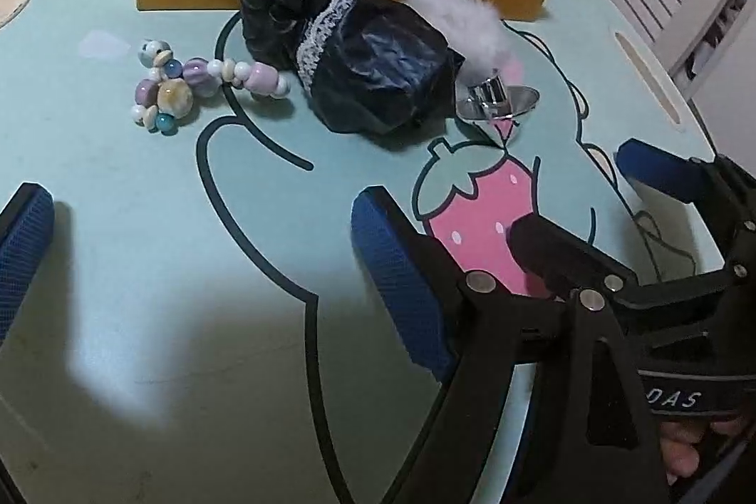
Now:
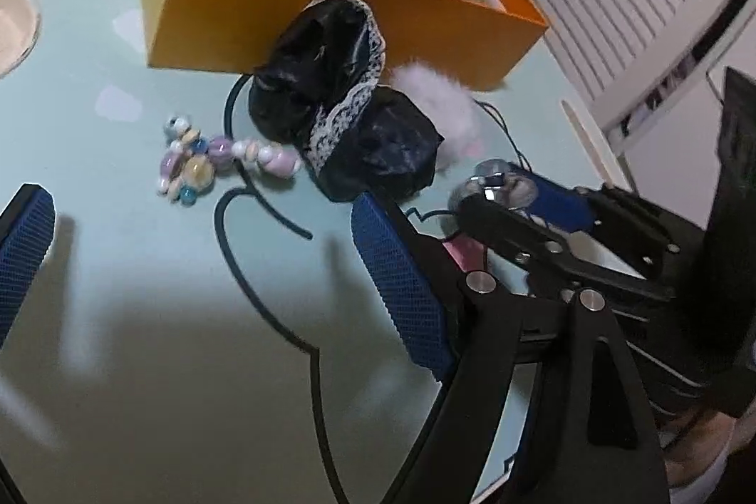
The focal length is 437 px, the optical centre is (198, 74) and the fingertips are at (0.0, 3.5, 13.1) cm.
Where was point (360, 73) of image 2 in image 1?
out of view
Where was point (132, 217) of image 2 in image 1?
[107, 149]
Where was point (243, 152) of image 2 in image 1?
[218, 71]
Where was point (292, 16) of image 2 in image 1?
out of view
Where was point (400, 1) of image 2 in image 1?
out of view
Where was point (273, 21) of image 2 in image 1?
out of view
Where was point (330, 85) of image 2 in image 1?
out of view
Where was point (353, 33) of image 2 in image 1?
out of view
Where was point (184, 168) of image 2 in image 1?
[158, 94]
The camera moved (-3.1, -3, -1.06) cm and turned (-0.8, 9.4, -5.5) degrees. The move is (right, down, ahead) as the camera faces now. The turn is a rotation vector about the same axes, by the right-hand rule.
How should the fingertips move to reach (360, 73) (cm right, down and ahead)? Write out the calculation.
Same point in image 1: out of view, so can't triangulate
Depth ≈ 15.1 cm
Right of the camera ≈ 5.9 cm
Down from the camera ≈ -0.1 cm
From the fingertips = (right, down, depth) - fingertips = (5.9, -0.1, 15.1) - (0.0, 3.5, 13.1) = (5.9, -3.6, 2.0) cm
Is that point where the fingertips would close? no
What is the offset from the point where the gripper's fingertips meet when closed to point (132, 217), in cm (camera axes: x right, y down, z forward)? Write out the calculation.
Same point in image 1: (107, 149)
Lens distortion: small
Corrected for the turn = (107, 149) rotated by (0.8, -9.4, 5.5) degrees = (22, 133)
Shift in x = 22 - 132 = -110 px
Pixels from centre = 22 - 198 = -176 px
Depth = (focal length * move right - pixels from centre * move ahead) / shift = (437 * (-3.1) - (-176) * (-1.06)) / (-110) = (-1354.7 - 186.56) / (-110) = -1541.26 / (-110) = 14.0 cm
Right of the camera ≈ -2.2 cm
Down from the camera ≈ 4.8 cm
From the fingertips = (right, down, depth) - fingertips = (-2.2, 4.8, 14.0) - (0.0, 3.5, 13.1) = (-2.2, 1.3, 0.9) cm
Is that point where the fingertips would close? maybe
